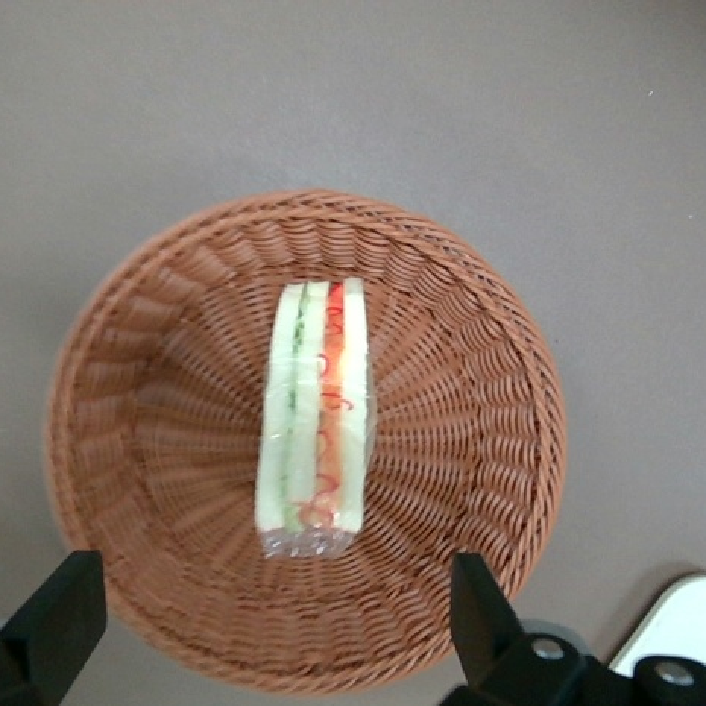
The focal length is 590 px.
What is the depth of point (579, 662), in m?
0.100
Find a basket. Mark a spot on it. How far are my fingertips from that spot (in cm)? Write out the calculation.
Where the fingertips would meet: pixel (282, 560), depth ≈ 16.3 cm
Basket: pixel (149, 439), depth ≈ 37.2 cm
Ahead = object depth - fingertip depth = 37.2 - 16.3 = 20.9 cm
Right of the fingertips ≈ -9.9 cm
Down from the fingertips ≈ -1.0 cm
Distance = sqrt(ahead^2 + right^2 + down^2) = sqrt(20.9^2 + (-9.9)^2 + (-1.0)^2) = 23.1 cm
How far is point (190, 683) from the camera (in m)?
0.408
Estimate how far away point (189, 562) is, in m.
0.382
